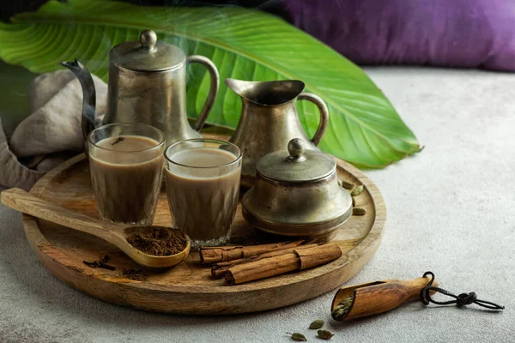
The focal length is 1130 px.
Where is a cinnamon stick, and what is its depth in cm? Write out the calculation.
Position in the image: (282, 263)
Opposite edges: (225, 277), (341, 249)
Span in pixels = √((341 − 225)² + (277 − 249)²) = 119 px
Actual span ≈ 9.8 cm
Distance = focal length × actual span ÷ span in pixels = 1130 × 9.8 ÷ 119 = 93.1 cm
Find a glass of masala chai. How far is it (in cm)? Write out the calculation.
Position in the image: (202, 189)
Opposite edges: (200, 139), (206, 245)
Span in pixels = √((206 − 200)² + (245 − 139)²) = 106 px
Actual span ≈ 9.1 cm
Distance = focal length × actual span ÷ span in pixels = 1130 × 9.1 ÷ 106 = 97.0 cm
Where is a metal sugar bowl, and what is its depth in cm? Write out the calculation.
Position in the image: (297, 194)
Opposite edges: (246, 193), (349, 195)
Span in pixels = √((349 − 246)² + (195 − 193)²) = 103 px
Actual span ≈ 8.8 cm
Distance = focal length × actual span ÷ span in pixels = 1130 × 8.8 ÷ 103 = 96.5 cm
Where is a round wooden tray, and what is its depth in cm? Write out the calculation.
Position in the image: (190, 275)
Opposite edges: (31, 244), (366, 262)
Span in pixels = √((366 − 31)² + (262 − 244)²) = 335 px
Actual span ≈ 27.9 cm
Distance = focal length × actual span ÷ span in pixels = 1130 × 27.9 ÷ 335 = 94.1 cm
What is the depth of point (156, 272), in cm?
93.6
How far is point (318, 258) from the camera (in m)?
0.946
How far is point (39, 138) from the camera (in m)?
1.146
